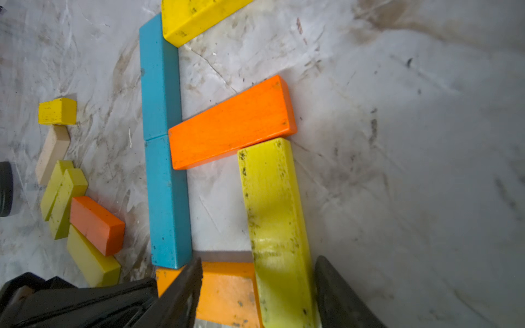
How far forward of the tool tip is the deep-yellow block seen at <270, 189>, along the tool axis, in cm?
1.6 cm
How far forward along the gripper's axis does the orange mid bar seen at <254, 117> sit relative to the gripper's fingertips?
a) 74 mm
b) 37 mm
b) 37 mm
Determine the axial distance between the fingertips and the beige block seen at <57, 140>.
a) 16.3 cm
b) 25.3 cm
a) 16.3 cm
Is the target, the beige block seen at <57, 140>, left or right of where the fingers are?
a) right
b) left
b) left
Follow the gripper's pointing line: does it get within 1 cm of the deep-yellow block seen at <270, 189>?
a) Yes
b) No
b) No
